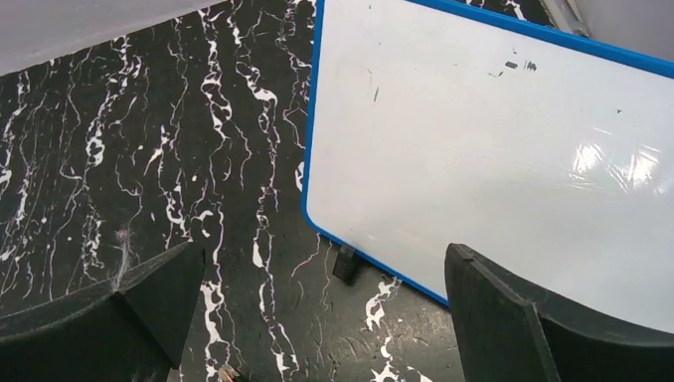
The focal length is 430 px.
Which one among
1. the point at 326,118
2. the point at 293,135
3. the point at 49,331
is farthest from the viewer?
the point at 293,135

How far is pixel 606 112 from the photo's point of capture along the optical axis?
21.7 cm

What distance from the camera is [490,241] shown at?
29.2 cm

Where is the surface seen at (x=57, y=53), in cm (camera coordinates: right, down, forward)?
(-39.5, -19.4, 61.3)

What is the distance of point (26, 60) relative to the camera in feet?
2.03

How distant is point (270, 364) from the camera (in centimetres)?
37.0

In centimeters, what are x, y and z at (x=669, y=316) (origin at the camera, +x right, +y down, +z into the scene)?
(19.1, 7.2, 23.9)

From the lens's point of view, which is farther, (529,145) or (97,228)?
(97,228)

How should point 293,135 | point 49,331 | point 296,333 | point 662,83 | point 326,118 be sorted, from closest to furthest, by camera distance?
1. point 49,331
2. point 662,83
3. point 326,118
4. point 296,333
5. point 293,135

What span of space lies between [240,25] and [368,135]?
13.12 inches

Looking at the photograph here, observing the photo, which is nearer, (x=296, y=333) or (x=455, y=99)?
(x=455, y=99)

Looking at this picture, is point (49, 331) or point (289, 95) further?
point (289, 95)

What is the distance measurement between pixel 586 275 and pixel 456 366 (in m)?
0.13

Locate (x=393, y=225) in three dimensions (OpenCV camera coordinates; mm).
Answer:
(43, 26, 330)

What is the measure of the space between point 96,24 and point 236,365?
0.50m

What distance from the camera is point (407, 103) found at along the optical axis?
27.7cm

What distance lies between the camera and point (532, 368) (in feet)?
0.26

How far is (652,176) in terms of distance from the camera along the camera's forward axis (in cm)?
21.7

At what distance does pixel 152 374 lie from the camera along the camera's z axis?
4.28 inches

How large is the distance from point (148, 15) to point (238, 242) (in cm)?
36.3

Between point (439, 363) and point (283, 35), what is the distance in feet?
1.32

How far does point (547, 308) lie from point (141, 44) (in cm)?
62.0

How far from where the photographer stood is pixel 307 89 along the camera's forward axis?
1.583 ft
